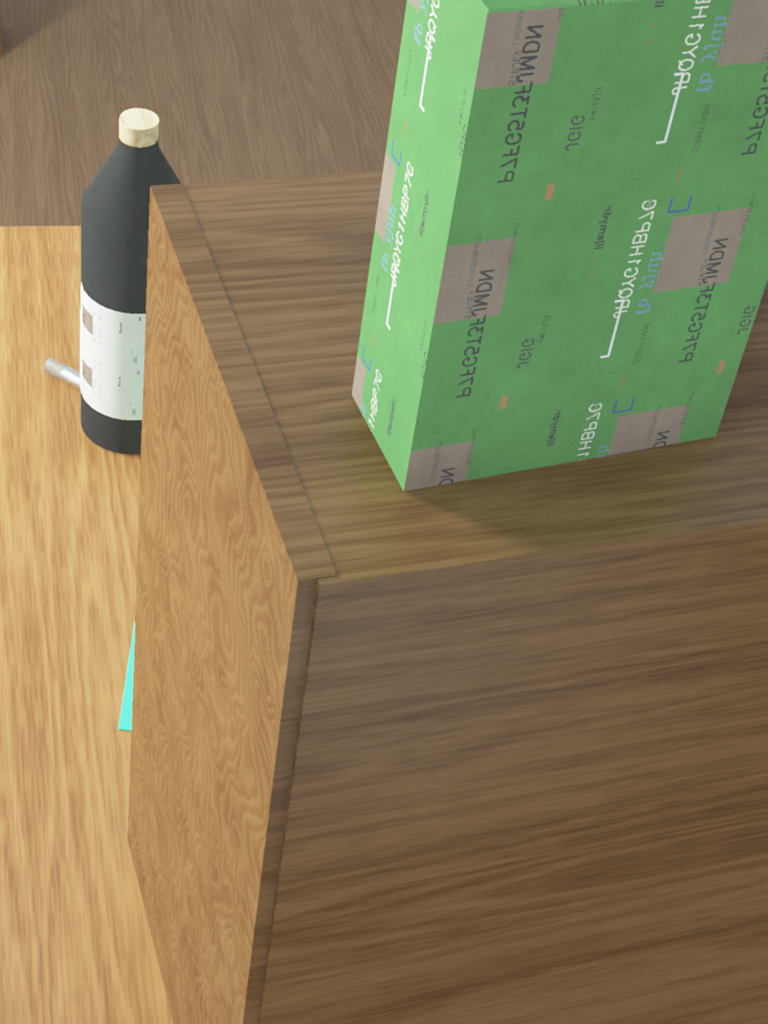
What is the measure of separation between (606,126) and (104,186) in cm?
81.3

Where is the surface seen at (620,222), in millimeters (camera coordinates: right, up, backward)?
(92, 112, -696)

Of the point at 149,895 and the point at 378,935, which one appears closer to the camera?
the point at 378,935

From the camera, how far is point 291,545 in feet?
2.389

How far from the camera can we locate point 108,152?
10.098ft

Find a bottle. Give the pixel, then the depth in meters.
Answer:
(118, 283), 1.441 meters

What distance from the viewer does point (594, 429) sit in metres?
0.776

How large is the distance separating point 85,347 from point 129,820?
0.443 m

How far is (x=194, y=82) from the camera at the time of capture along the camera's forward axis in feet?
10.741

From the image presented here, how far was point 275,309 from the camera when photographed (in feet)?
2.754

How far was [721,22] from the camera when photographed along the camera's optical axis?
2.115 ft

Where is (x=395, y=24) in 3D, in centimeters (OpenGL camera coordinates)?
(2.3, 95.6, -351.6)

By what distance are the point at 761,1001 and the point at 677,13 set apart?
2.278 feet

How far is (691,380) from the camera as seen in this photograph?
77.6cm

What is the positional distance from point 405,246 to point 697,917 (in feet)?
1.578

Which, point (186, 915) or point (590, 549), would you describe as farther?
point (186, 915)

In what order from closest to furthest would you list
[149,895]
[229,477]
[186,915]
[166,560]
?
[229,477] → [166,560] → [186,915] → [149,895]

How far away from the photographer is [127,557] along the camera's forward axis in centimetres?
148.1
